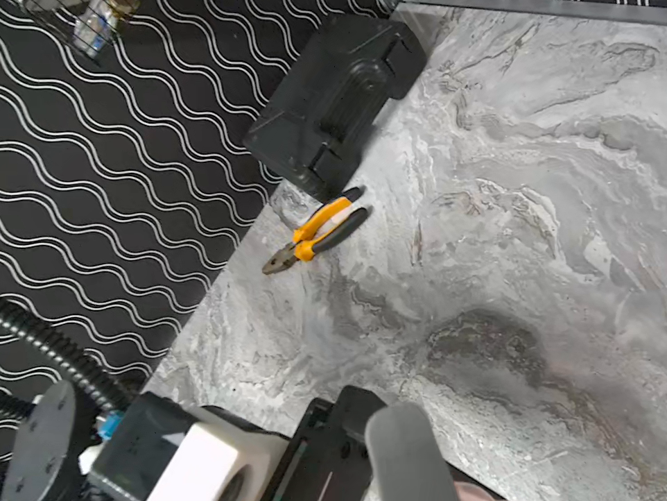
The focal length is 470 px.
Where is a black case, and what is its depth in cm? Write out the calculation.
Position in the image: (358, 64)
Edges: (285, 177), (387, 20)
Size in the image = √((387 - 285)² + (177 - 20)²) = 187 px
True size ≈ 23.1 cm
Depth = focal length × true size / size in the image = 470 × 23.1 / 187 = 58.1 cm
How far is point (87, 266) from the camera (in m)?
0.645
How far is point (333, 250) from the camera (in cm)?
58.8
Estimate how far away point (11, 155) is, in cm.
55.1
